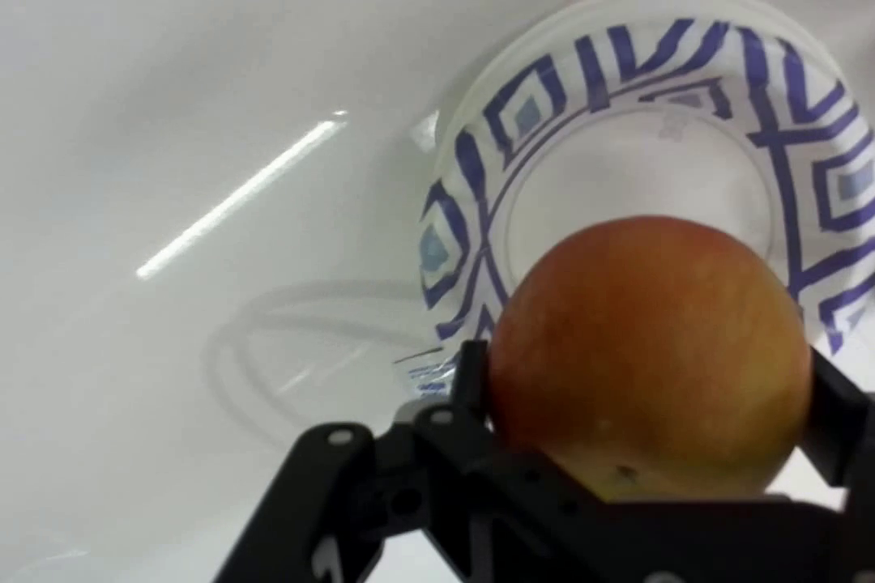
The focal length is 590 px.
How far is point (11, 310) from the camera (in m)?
0.236
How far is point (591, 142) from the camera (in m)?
0.204
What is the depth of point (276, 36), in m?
0.188
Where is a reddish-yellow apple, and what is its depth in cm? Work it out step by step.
Position in the image: (649, 324)
Edges: (490, 357), (810, 357)
Span in the image = 810 − 490 = 320 px
True span ≈ 7.1 cm
Distance from the camera = focal length × true span / span in the image = 590 × 7.1 / 320 = 13.1 cm
